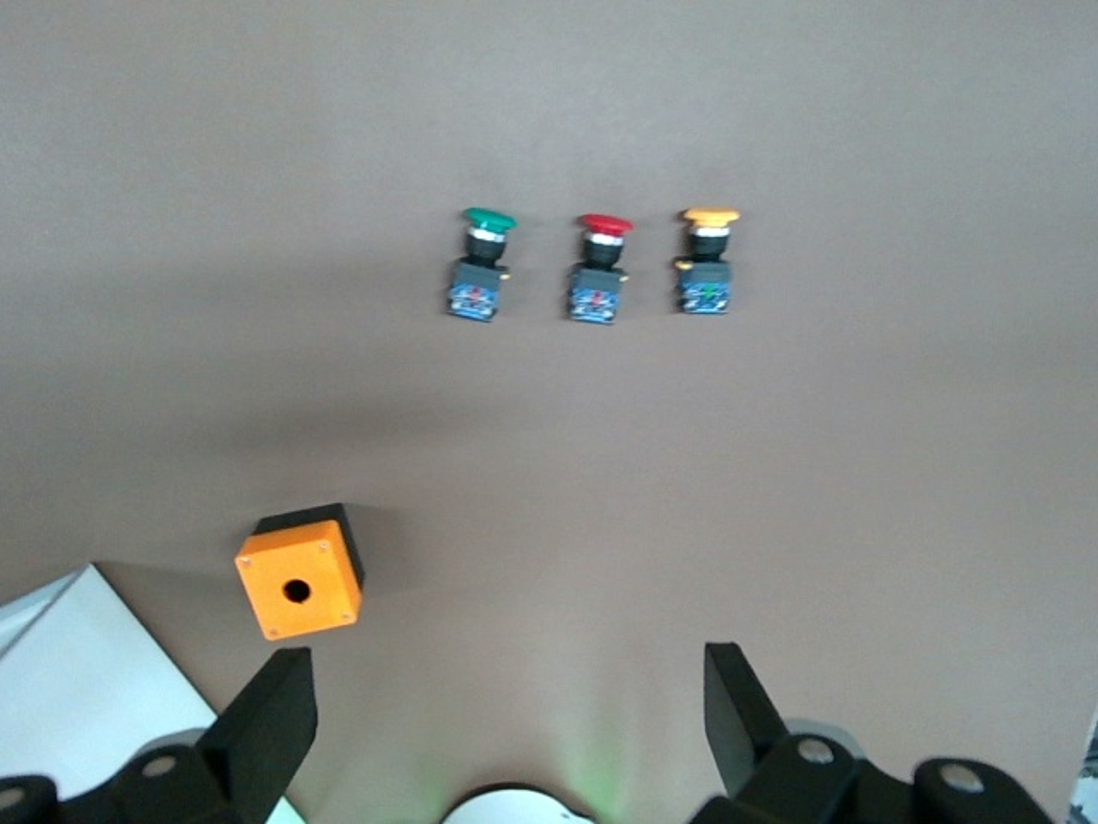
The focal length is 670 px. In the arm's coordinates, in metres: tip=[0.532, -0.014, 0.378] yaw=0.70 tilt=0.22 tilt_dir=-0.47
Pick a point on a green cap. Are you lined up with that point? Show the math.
Green cap: pixel (493, 222)
Going straight down, the gripper lands at: (490, 339)
Offset right in the image ≈ 0.005 m
Offset up in the image ≈ 0.090 m
Image right, in the arm's axes = (cos(yaw), sin(yaw)) = (cos(0.70), sin(0.70)) = (0.765, 0.644)
Image up, in the arm's axes = (-sin(yaw), cos(yaw)) = (-0.644, 0.765)
Move = offset right × image right + offset up × image up = 0.005 × (0.765, 0.644) + 0.090 × (-0.644, 0.765) = (-0.054, 0.072) m
Goal = tip + move = (0.532, -0.014) + (-0.054, 0.072) = (0.478, 0.058) m
Length of the move = √((-0.054)² + 0.072²) = 0.090 m
Lined up (within 0.02 m)? 0.090 ≥ 0.02, so no
